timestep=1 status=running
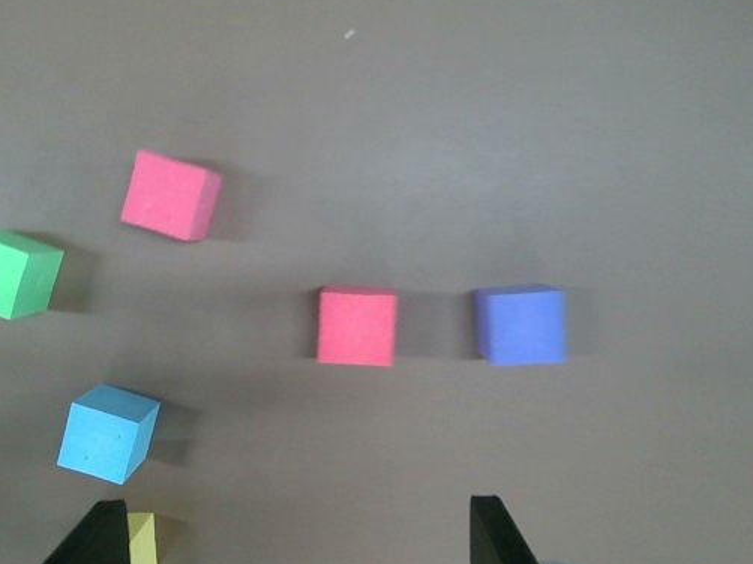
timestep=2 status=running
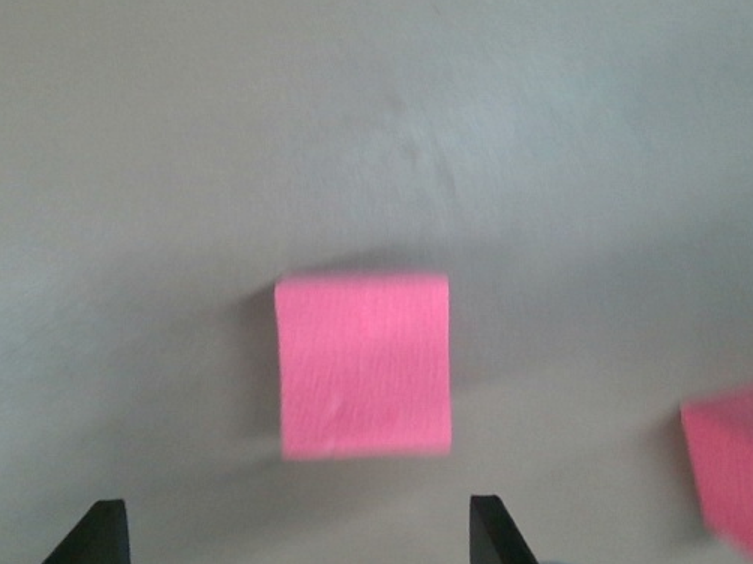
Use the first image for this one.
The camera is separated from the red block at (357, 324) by 18.9 in.
